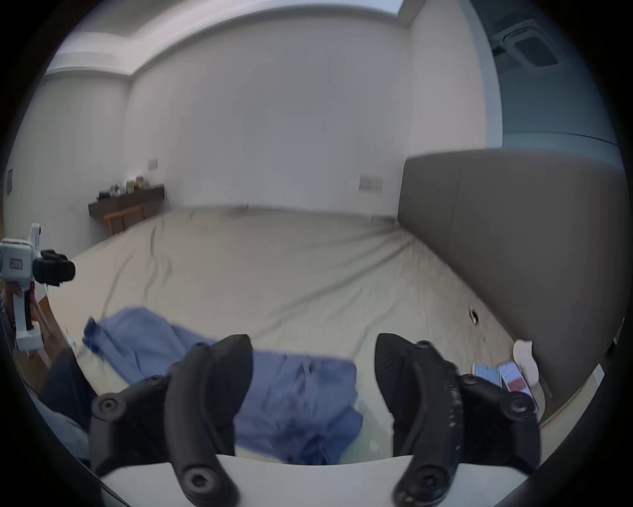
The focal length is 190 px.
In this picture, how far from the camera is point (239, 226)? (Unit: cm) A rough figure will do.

The camera is 101 cm from point (239, 226).

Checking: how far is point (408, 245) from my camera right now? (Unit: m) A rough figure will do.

Approximately 0.90 m.

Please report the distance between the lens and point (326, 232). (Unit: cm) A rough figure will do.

It's roughly 99 cm from the lens.

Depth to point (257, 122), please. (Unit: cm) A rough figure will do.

120 cm or so.

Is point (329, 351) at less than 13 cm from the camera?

No.

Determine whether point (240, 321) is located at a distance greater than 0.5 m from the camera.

No.

